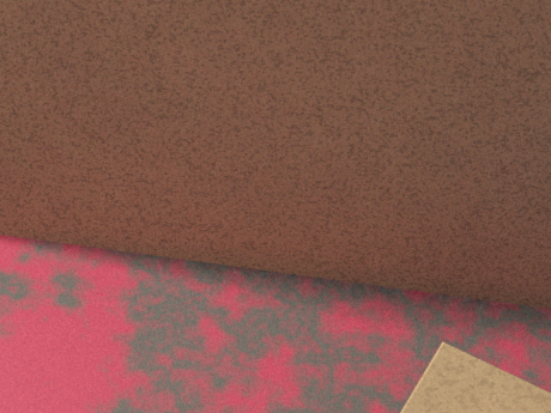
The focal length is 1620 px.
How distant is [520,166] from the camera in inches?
23.48

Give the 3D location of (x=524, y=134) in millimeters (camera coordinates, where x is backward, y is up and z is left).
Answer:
(-585, 26, -89)

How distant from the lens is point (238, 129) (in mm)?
594

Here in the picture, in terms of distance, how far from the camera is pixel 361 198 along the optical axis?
0.61 meters

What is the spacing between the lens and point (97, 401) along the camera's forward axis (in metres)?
0.60

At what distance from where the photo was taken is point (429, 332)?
2.093ft

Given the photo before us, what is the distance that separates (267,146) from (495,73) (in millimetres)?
89

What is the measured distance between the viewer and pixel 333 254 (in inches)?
25.18

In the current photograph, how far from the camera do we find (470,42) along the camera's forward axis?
1.821 ft

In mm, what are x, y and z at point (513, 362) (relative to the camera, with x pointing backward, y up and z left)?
(-633, -61, -93)

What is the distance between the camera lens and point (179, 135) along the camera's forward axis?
23.56 inches

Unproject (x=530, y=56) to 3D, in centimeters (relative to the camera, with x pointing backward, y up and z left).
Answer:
(-55.8, 5.1, -8.7)

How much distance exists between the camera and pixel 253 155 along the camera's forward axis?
0.60 m
